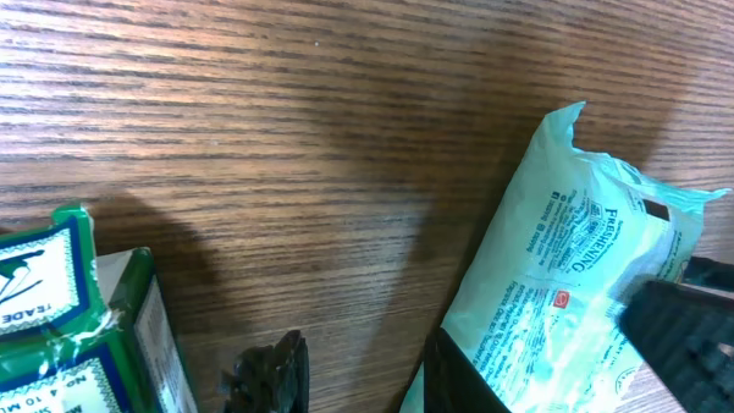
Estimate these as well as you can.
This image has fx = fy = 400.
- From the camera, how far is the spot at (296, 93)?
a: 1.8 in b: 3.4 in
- b
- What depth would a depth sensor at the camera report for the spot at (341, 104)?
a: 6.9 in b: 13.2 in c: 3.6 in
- c
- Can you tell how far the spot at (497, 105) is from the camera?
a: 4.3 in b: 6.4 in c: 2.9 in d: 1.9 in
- a
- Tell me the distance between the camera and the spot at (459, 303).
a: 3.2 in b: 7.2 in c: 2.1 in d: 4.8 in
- d
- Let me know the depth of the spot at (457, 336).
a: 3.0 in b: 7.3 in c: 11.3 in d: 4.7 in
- d
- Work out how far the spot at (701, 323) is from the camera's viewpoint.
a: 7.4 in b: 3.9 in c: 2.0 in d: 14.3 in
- b
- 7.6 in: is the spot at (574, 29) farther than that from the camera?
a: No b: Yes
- a
